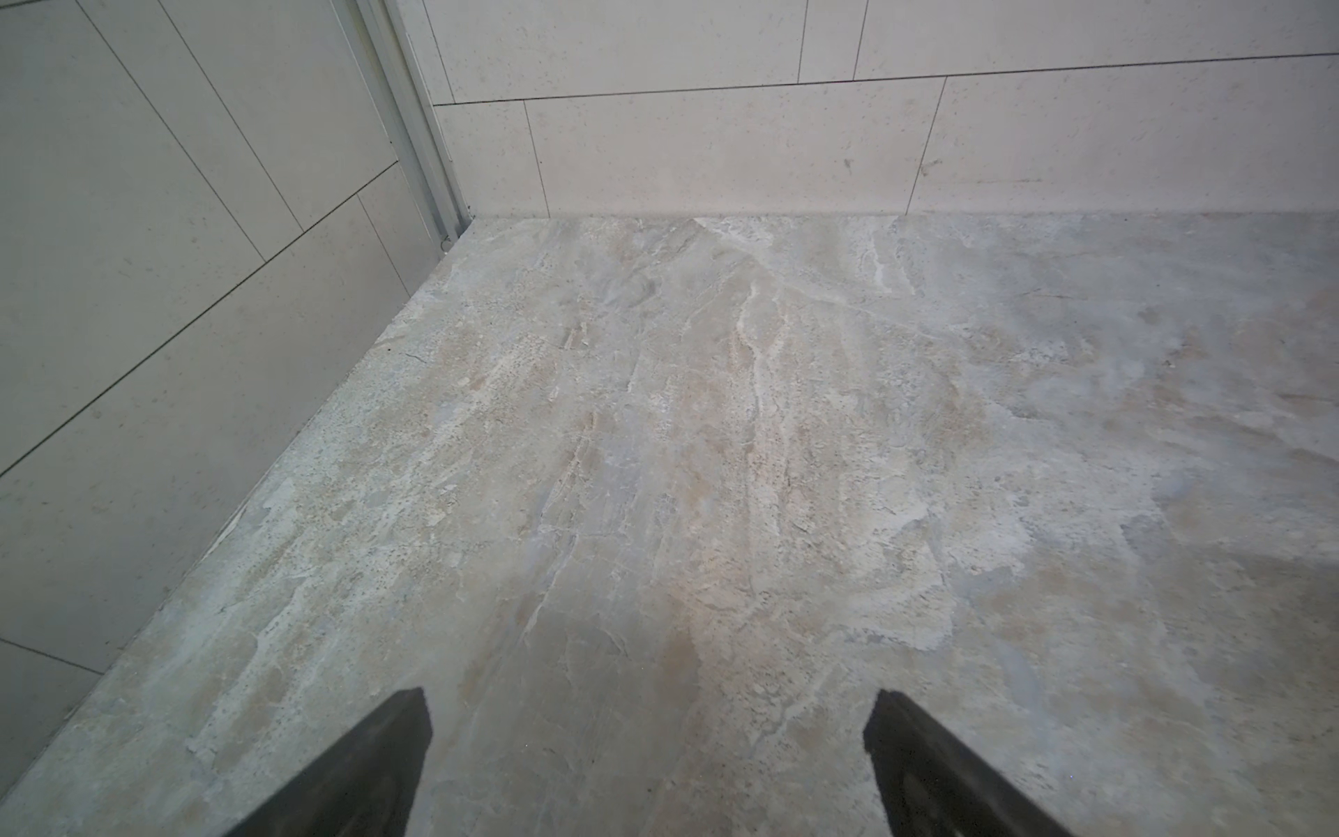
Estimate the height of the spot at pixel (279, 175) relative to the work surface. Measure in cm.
~8.1cm
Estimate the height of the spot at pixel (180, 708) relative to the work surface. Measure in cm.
~0.0cm
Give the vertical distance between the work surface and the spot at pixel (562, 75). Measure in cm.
~8.7cm
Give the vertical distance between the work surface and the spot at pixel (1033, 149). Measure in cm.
~3.2cm
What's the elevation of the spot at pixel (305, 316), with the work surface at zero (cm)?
~1.5cm
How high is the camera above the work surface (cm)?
~16.9cm
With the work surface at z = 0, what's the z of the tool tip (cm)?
~6.6cm
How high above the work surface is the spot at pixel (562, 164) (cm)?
~3.2cm
